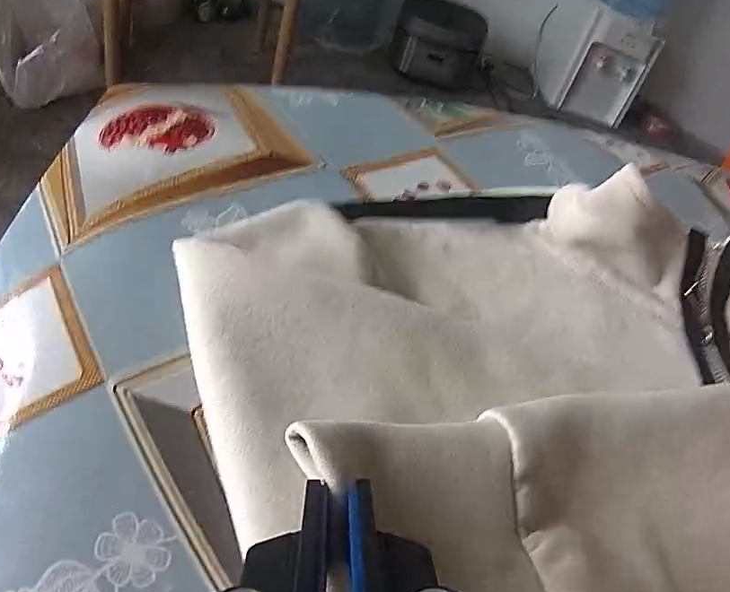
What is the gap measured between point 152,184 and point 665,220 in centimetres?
24.4

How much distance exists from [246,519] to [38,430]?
7.8 cm

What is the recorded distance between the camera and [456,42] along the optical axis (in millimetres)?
1304

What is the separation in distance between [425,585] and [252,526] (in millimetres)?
65

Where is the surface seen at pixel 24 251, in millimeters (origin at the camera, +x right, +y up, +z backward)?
(-148, 24, -210)

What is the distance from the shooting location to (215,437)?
15.4 cm

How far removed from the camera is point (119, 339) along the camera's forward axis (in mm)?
181

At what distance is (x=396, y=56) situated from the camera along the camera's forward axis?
1.397 meters

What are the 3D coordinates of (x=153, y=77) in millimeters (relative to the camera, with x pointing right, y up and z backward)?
(-490, 532, -1175)

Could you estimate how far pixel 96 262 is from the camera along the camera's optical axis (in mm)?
202

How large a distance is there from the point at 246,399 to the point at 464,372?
3.02 inches

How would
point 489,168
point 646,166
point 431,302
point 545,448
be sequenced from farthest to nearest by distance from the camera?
point 646,166 > point 489,168 > point 431,302 > point 545,448

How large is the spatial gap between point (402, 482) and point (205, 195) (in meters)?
0.160

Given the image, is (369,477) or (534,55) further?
(534,55)

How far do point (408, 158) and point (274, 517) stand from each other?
0.213m

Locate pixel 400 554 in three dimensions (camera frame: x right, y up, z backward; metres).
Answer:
(0.007, -0.047, -0.093)

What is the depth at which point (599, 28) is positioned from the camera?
4.512ft

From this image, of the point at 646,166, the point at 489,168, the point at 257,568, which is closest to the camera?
the point at 257,568

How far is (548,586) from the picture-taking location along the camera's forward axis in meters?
0.138

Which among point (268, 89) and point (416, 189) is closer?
point (416, 189)

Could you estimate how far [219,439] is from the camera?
0.501 feet

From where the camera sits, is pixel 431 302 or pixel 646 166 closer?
pixel 431 302

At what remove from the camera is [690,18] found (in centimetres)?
146.0
